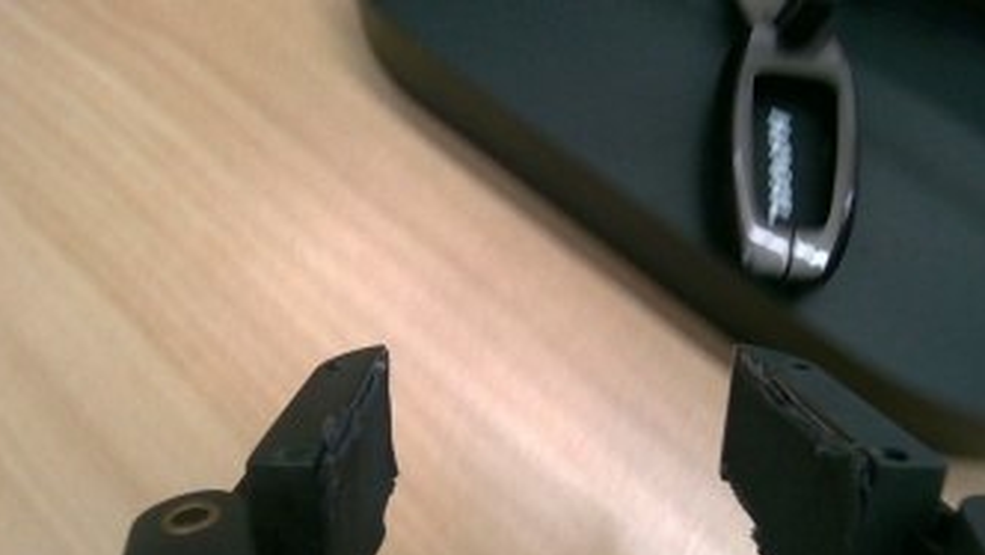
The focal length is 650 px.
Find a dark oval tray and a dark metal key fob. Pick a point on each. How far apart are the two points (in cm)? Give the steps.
Dark oval tray: at (965, 319), depth ≈ 18.1 cm
Dark metal key fob: at (793, 123), depth ≈ 18.8 cm
Difference across the image ≈ 7.4 cm
Depth difference = 18.8 − 18.1 = 0.7 cm
Straight-line distance = √(difference across the image² + depth difference²) = √(7.4² + 0.7²) = 7.4 cm
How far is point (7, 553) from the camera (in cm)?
16.1
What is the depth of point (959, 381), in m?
0.17
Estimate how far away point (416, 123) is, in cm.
21.1
